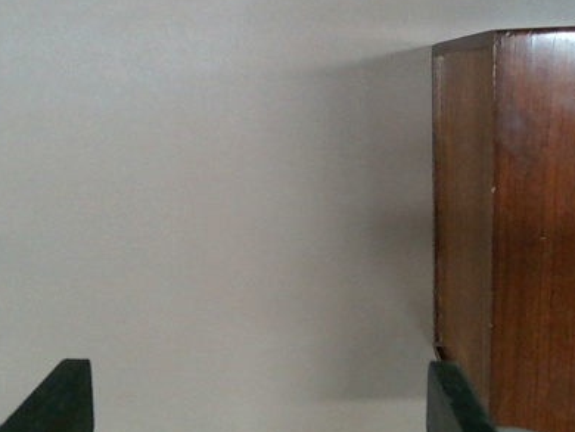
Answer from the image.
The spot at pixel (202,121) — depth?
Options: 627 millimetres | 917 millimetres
627 millimetres

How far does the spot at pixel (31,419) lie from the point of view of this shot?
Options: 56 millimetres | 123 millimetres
123 millimetres

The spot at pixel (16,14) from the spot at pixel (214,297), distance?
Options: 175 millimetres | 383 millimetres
383 millimetres

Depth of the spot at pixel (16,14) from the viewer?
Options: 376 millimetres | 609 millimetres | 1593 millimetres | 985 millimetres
609 millimetres

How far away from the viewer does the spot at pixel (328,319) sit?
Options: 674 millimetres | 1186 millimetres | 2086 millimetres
674 millimetres

